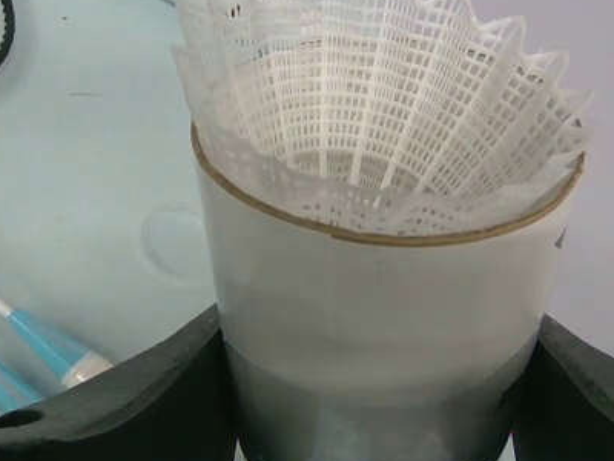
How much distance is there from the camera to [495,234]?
8.0 cm

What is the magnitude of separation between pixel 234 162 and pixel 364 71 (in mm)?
55

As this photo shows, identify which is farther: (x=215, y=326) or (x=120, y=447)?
(x=215, y=326)

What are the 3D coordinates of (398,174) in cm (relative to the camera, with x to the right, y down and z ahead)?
(2.1, -1.3, 13.8)

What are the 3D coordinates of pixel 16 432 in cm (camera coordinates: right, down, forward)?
(-3.3, 2.3, 7.2)

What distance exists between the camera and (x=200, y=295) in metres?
0.462

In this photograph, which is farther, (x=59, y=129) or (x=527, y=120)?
(x=59, y=129)

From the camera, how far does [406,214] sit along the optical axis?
0.254 feet

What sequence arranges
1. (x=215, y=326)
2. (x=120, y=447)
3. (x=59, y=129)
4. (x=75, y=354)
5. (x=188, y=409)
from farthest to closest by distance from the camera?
(x=59, y=129)
(x=75, y=354)
(x=215, y=326)
(x=188, y=409)
(x=120, y=447)

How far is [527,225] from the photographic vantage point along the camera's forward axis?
8.2 centimetres

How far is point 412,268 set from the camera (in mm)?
79

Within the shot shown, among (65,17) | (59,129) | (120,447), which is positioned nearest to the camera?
(120,447)

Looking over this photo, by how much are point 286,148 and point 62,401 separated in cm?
6.7

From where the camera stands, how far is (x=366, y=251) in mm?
78

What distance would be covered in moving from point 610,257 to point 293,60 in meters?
0.496

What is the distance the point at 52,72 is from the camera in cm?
51.2

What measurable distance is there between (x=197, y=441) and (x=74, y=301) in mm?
340

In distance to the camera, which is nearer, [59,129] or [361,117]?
[361,117]

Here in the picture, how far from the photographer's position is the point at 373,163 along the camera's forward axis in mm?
138

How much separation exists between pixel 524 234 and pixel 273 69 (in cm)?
6.4

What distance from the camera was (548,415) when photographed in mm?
99

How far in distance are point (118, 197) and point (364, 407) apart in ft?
1.352

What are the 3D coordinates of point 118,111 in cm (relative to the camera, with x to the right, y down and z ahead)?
(-15.4, -9.9, 52.0)
